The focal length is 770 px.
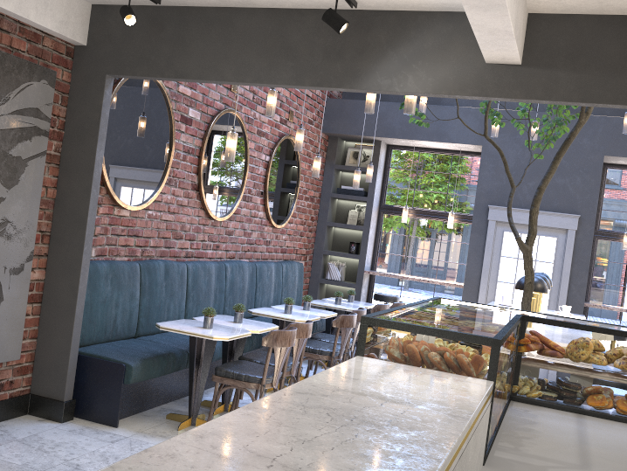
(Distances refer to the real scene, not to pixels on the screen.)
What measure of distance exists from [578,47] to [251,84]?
2.00 metres

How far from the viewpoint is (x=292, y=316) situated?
24.2 feet

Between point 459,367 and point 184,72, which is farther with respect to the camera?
point 184,72

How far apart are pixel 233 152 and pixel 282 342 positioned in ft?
4.77

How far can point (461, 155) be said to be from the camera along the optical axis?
1131 centimetres

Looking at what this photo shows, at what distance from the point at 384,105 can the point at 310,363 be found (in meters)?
4.56

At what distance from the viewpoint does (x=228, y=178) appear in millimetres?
8271

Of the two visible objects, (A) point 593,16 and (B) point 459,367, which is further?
(A) point 593,16

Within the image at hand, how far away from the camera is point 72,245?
5454mm

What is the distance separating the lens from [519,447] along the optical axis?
10.3 ft

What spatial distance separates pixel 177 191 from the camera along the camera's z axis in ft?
23.9

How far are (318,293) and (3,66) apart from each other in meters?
7.27

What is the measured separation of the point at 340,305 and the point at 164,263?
2.92 m

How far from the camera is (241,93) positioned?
8.37 metres

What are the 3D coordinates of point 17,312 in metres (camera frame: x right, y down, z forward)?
(-2.03, 0.53, 5.21)

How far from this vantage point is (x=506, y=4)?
3.50 metres

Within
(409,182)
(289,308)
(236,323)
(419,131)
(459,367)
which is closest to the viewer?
(459,367)

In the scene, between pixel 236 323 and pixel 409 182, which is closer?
pixel 236 323

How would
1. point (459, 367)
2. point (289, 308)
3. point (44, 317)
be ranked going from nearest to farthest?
point (459, 367)
point (44, 317)
point (289, 308)

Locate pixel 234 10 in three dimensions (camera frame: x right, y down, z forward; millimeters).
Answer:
(-527, -1502, 5126)

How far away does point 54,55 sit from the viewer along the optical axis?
530 centimetres

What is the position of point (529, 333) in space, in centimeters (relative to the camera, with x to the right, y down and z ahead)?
(112, 51, 411)

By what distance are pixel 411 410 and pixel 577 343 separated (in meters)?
2.20
